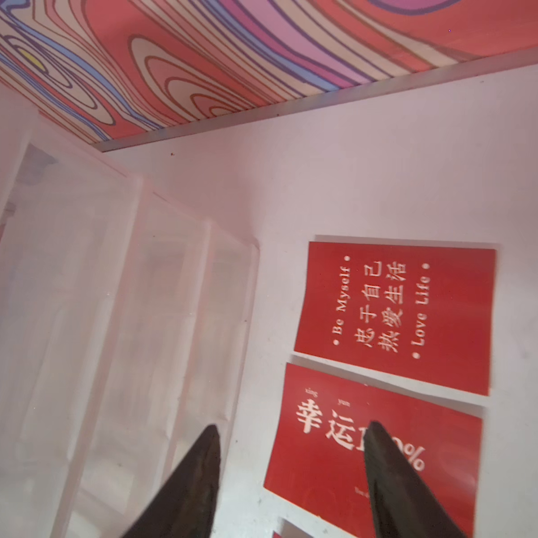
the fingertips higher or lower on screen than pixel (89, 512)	Higher.
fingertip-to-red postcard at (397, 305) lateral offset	Right 3.1 in.
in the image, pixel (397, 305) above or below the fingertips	Above.
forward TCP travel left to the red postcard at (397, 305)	5.5 in.
